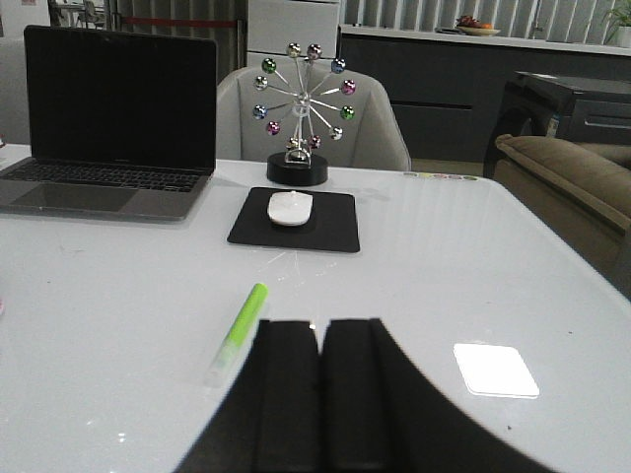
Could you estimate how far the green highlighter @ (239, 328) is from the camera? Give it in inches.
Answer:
Approximately 16.5in.
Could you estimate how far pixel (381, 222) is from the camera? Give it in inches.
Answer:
Approximately 26.8in.
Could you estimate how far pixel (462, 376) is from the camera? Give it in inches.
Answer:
Approximately 15.7in.
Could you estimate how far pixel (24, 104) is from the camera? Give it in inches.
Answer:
Approximately 44.6in.
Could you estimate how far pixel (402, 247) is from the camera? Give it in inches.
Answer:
Approximately 24.0in.
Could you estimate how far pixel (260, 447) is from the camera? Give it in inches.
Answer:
Approximately 3.0in.
